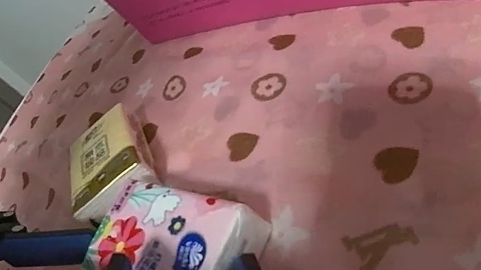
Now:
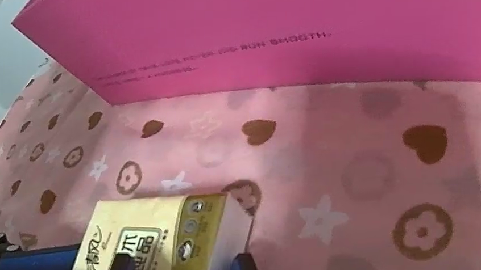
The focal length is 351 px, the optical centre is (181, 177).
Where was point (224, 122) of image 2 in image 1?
[254, 41]
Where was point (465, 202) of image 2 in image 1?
[441, 69]
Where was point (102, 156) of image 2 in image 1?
[147, 78]
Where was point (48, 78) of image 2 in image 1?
[87, 35]
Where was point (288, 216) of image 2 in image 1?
[307, 90]
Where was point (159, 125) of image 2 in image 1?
[198, 49]
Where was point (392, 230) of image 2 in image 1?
[387, 90]
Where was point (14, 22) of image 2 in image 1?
out of view
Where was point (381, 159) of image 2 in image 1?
[375, 49]
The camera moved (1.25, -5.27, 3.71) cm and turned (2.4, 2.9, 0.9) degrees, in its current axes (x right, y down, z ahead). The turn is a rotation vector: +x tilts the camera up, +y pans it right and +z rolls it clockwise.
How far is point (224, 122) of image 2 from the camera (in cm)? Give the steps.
Same point in image 1: (254, 41)
Lens distortion: too large to triangulate
Depth by eye ~ 18.4 cm
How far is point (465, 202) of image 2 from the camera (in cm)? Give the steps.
Same point in image 1: (441, 69)
Lens distortion: too large to triangulate
Depth by eye ~ 8.9 cm
